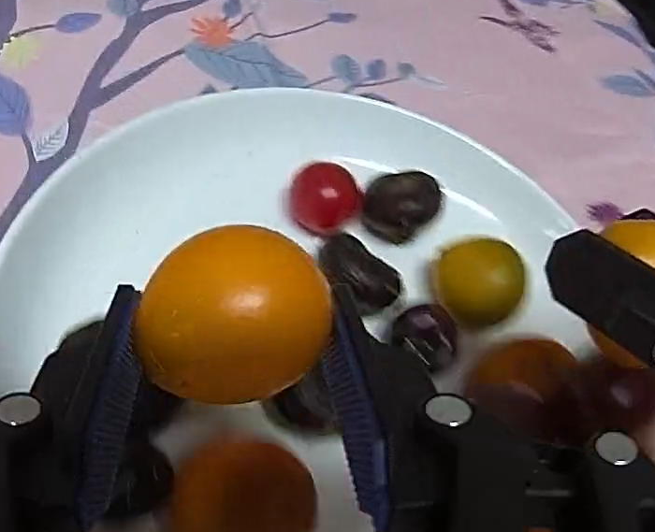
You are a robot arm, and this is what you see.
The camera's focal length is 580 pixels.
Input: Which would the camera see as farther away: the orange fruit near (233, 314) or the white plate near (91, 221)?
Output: The white plate.
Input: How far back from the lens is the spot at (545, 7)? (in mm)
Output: 444 mm.
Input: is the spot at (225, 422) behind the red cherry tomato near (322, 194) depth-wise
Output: No.
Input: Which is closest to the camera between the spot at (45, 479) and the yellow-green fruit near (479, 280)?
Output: The spot at (45, 479).
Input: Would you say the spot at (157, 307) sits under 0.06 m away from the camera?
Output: No.
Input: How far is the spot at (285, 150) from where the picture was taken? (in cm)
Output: 25.0 cm.
